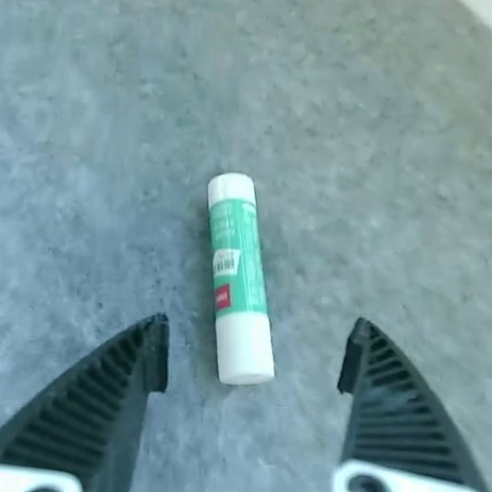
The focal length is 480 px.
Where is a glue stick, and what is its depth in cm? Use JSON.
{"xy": [241, 321], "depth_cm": 17.2}
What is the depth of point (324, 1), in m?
0.29
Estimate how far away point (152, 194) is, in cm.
21.3
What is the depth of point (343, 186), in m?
0.23
